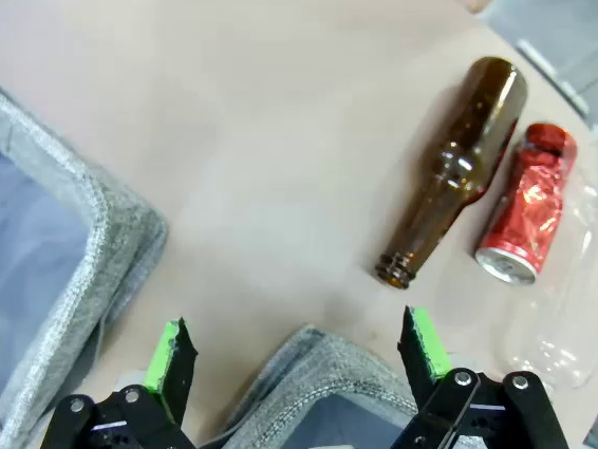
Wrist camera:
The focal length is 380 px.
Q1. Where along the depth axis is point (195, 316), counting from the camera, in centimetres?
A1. approx. 23.8 centimetres

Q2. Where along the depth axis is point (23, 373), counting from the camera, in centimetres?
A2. approx. 20.3 centimetres

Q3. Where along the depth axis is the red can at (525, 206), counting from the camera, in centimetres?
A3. approx. 24.1 centimetres

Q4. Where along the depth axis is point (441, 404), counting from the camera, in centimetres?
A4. approx. 8.5 centimetres

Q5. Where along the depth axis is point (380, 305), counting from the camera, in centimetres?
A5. approx. 25.9 centimetres

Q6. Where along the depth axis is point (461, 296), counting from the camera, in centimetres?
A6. approx. 27.0 centimetres

